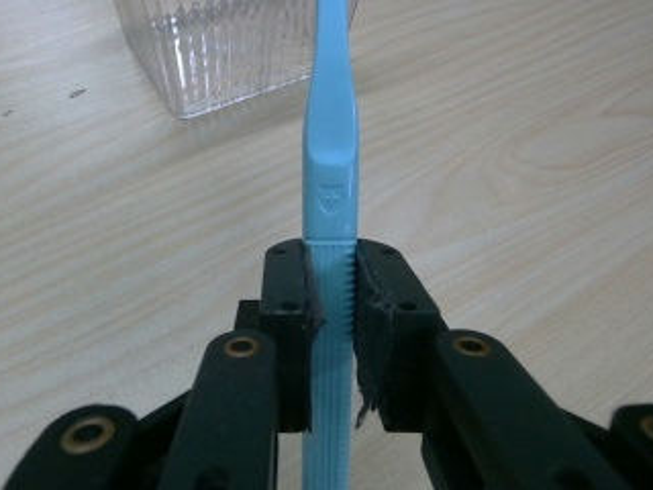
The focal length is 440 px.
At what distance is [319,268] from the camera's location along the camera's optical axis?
0.099 metres

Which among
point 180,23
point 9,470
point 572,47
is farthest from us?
point 572,47

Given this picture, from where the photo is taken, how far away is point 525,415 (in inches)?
2.24

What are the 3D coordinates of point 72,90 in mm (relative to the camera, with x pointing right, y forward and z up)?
(-127, 212, 77)

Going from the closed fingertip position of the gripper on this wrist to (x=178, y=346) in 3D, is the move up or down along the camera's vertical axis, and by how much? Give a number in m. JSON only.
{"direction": "down", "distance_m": 0.031}

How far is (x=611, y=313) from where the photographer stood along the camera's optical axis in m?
0.202

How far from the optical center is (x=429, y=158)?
0.227 metres

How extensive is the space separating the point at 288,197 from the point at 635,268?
16.5 cm

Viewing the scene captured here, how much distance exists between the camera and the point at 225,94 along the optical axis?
0.705 ft

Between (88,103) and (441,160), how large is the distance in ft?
0.584

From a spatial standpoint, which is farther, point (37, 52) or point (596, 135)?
point (596, 135)

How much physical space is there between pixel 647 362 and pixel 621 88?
0.168 meters

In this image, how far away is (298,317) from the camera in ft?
0.246

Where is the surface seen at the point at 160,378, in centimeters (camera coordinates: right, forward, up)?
(-6.1, 15.8, -4.9)

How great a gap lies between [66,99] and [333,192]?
0.600ft

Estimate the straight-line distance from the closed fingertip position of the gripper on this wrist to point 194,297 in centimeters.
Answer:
8.2

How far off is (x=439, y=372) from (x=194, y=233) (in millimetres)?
141

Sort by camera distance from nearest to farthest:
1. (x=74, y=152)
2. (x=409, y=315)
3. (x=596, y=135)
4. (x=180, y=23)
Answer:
(x=409, y=315)
(x=180, y=23)
(x=74, y=152)
(x=596, y=135)

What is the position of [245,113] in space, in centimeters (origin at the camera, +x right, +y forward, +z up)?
(-4.1, 22.2, 6.6)

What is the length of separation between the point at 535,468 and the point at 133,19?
0.726 ft

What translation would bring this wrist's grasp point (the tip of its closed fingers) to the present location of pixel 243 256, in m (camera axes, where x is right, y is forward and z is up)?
(-0.036, 0.072, 0.003)

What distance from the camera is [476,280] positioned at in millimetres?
199

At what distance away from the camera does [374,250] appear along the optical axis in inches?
3.91

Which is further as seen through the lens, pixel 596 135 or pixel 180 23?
pixel 596 135

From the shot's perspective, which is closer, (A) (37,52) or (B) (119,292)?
(B) (119,292)

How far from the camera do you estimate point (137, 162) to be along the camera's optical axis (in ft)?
0.651

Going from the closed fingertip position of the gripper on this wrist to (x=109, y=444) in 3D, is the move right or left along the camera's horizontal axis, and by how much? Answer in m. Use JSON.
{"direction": "left", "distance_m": 0.028}
